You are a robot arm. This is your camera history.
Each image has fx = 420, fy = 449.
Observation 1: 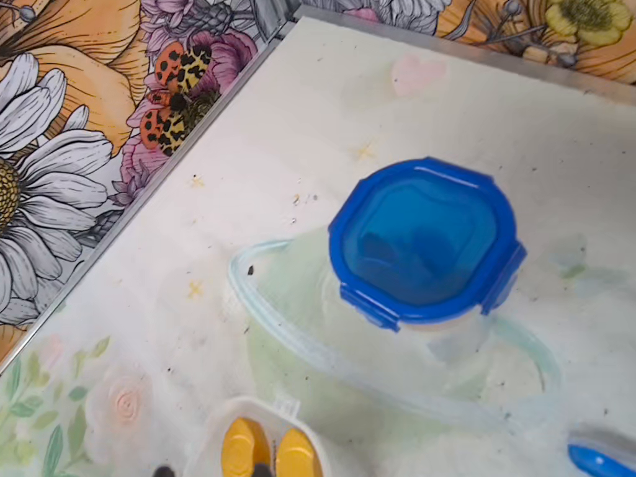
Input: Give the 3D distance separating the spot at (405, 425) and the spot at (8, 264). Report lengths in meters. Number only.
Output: 0.488
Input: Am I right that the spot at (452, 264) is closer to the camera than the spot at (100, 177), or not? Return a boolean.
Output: true
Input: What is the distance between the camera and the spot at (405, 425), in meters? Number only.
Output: 0.334
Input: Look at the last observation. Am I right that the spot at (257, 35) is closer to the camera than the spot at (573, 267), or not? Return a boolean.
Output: false
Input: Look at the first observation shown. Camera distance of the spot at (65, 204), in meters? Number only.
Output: 0.485
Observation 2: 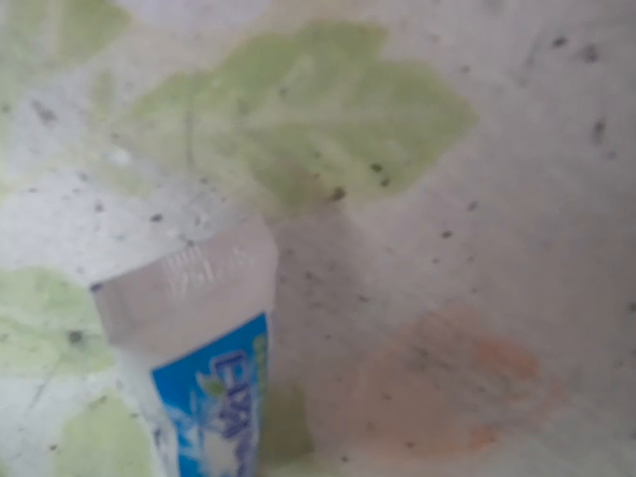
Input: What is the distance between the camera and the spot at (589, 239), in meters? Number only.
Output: 0.091
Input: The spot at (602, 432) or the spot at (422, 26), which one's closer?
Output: spot at (422, 26)
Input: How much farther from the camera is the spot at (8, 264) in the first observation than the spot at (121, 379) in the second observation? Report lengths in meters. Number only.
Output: 0.371
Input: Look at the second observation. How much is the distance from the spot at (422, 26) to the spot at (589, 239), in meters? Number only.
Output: 0.048
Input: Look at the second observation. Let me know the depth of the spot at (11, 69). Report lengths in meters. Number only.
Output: 0.064
